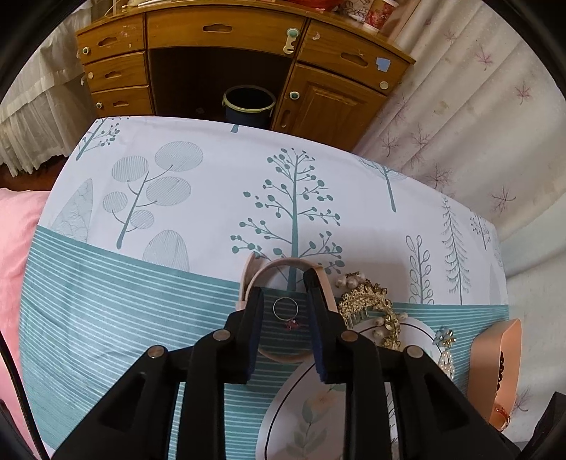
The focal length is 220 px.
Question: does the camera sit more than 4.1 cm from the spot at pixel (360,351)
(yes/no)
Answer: yes

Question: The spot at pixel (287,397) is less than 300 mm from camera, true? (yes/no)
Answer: yes

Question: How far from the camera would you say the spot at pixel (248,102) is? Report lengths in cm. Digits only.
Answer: 88.3

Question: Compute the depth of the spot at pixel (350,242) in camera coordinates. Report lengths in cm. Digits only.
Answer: 17.1

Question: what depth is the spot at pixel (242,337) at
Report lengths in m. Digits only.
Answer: 0.078

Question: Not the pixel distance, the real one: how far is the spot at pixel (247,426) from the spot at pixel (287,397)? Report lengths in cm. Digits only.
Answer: 3.5

